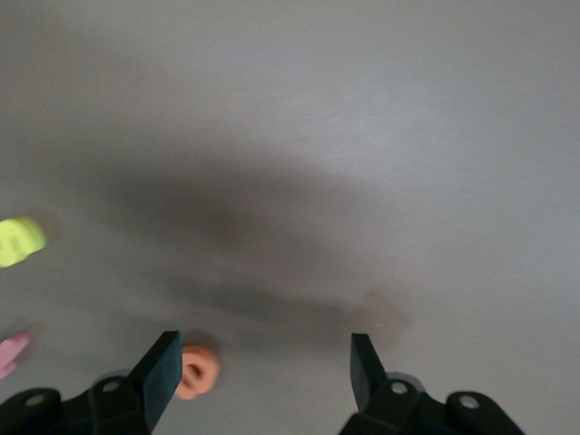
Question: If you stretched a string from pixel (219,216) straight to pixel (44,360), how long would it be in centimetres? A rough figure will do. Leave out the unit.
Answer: 13

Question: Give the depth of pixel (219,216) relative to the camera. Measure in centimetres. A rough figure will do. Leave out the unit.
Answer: 17

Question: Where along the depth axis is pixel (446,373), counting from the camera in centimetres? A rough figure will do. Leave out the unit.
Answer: 19

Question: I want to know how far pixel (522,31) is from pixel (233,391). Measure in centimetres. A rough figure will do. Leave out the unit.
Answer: 23

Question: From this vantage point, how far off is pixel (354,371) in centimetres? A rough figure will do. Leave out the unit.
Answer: 14

